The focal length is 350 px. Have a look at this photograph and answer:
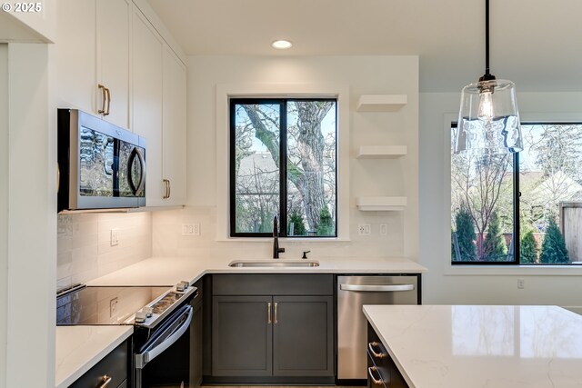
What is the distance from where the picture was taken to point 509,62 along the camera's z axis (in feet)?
9.97

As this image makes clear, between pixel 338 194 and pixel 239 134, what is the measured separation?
1.04m

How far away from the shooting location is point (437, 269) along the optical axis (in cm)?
385

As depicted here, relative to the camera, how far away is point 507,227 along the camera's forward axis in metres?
3.90

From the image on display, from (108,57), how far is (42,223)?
3.88ft

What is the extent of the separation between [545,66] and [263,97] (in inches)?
101

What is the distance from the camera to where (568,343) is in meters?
1.18

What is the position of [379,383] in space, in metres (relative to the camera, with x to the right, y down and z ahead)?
(0.35, 0.75, 1.37)

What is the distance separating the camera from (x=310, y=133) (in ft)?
10.4

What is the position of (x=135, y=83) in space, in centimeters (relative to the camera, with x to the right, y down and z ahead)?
(-90, -64, 201)

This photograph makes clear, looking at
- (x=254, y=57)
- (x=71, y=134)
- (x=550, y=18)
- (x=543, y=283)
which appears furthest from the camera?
(x=543, y=283)

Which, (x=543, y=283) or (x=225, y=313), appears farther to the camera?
(x=543, y=283)

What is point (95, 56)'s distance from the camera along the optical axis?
1.59 m

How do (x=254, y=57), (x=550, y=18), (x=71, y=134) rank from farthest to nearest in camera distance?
(x=254, y=57) > (x=550, y=18) > (x=71, y=134)

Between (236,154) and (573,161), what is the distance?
3720mm

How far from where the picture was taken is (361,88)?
301cm

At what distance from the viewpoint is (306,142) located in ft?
10.4

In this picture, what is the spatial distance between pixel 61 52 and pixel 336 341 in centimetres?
232

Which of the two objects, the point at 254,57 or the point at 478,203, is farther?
the point at 478,203

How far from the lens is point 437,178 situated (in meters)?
3.84

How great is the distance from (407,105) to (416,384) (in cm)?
252

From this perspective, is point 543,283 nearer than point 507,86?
No

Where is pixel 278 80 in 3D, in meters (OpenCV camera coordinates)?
(-0.11, -0.98, 3.02)
